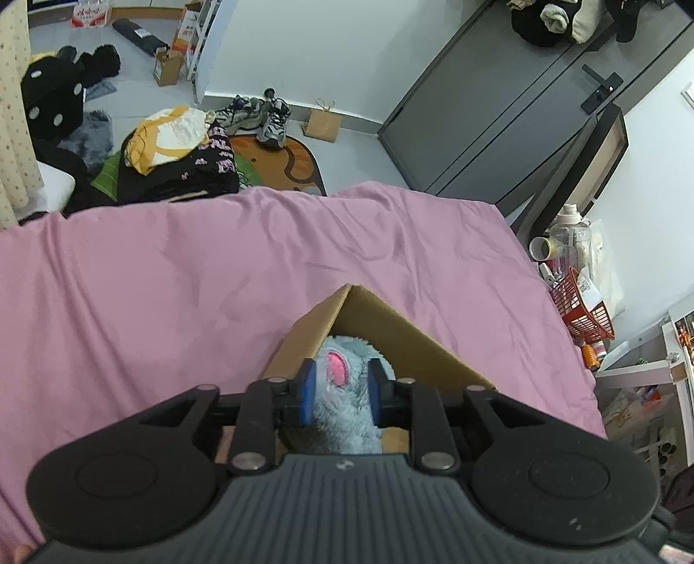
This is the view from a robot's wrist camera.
[INFO] the surface at x=503, y=72 camera depth: 93.2 cm
[INFO] the surface at x=397, y=27 camera distance: 94.5 cm
[INFO] the surface at x=230, y=328 distance to camera: 24.6 cm
[INFO] viewer distance to the surface at x=289, y=111: 104.8 cm
[INFO] the surface at x=247, y=80 camera depth: 97.6 cm
